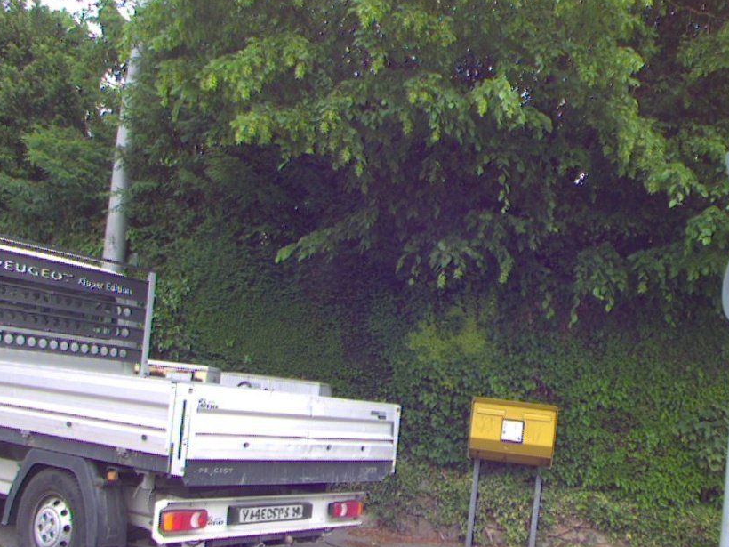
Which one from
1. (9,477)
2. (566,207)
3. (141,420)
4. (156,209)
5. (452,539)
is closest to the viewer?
(141,420)

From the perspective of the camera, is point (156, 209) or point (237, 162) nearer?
point (237, 162)

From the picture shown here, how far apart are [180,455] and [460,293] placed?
470 centimetres

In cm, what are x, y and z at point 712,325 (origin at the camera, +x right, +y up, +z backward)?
(354, -50, -871)

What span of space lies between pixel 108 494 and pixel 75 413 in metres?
0.51

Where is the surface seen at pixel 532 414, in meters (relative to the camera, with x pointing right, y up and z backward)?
(1.64, -1.32, -8.42)

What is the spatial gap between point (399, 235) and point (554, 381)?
2.10 meters

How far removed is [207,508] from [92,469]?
4.38 ft

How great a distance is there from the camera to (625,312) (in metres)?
8.89

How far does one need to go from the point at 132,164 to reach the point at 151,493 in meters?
5.72

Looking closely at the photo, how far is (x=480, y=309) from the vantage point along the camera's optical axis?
8.98m

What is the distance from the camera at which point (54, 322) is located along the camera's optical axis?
24.7 ft

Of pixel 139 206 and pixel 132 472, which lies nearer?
pixel 132 472

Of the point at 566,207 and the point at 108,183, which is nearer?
the point at 566,207

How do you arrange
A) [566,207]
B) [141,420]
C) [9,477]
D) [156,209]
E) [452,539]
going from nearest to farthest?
[141,420] → [9,477] → [566,207] → [452,539] → [156,209]

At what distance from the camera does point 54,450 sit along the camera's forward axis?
216 inches

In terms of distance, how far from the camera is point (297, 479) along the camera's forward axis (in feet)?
18.3

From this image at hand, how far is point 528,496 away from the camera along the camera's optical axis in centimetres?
871

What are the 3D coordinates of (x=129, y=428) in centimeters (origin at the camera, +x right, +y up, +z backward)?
(-136, -86, -512)

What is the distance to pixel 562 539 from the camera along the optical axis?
28.5 feet

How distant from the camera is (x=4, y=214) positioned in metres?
11.5

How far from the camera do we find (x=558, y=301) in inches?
352

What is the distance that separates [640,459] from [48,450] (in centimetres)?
569
